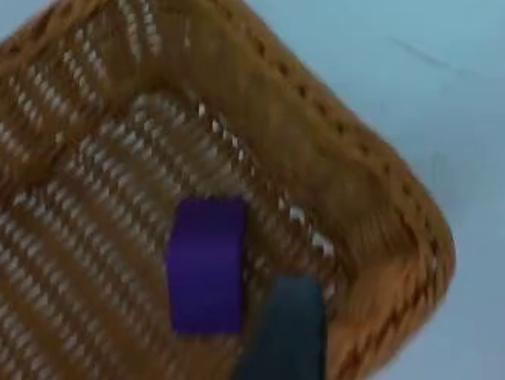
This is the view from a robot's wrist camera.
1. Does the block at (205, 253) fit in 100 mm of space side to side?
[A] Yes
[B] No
[A]
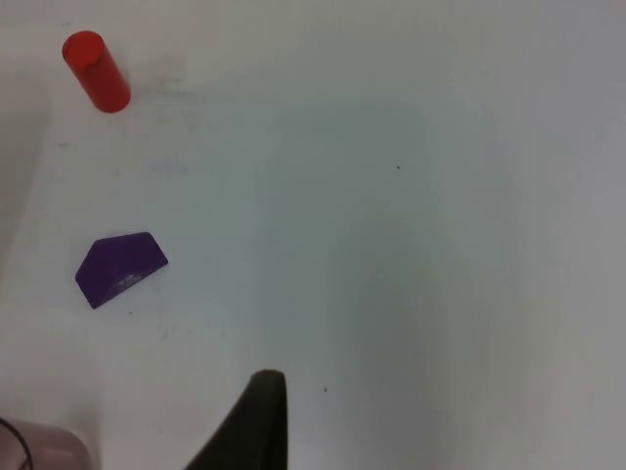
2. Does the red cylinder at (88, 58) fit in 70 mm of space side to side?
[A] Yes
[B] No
[A]
